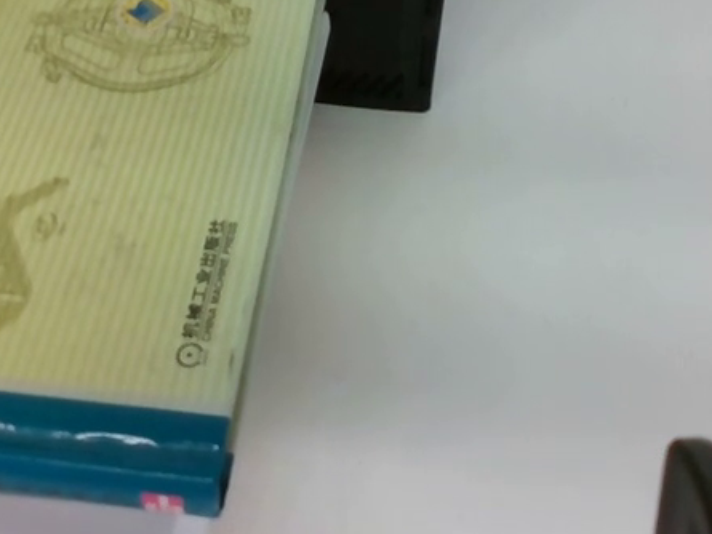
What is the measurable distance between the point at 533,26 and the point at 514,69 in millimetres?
27

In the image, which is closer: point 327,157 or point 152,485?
point 152,485

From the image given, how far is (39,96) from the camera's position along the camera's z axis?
27.5 centimetres

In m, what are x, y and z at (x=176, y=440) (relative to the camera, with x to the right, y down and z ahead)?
(-0.041, 0.040, 0.224)

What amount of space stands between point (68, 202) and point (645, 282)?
0.663ft

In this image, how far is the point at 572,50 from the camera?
406mm

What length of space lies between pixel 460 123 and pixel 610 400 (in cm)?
12.6

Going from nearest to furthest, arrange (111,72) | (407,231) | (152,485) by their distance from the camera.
(152,485)
(111,72)
(407,231)

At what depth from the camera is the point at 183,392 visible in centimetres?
22.9

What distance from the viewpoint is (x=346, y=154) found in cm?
37.5

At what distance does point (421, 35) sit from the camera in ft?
1.165

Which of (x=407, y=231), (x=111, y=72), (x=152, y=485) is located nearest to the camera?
(x=152, y=485)

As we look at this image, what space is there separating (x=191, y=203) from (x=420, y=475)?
0.116 m

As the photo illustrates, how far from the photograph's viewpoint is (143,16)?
0.295m

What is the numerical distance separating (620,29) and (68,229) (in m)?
0.263

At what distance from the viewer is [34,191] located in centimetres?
25.7

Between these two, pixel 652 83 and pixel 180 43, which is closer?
pixel 180 43

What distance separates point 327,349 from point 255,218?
0.086m

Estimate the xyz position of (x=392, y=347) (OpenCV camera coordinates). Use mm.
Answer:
(13, 28, 332)

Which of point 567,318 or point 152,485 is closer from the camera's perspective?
point 152,485

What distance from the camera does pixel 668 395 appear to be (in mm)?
324

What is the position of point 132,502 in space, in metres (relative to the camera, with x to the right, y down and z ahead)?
(-0.052, 0.055, 0.227)

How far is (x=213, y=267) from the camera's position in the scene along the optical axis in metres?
0.247
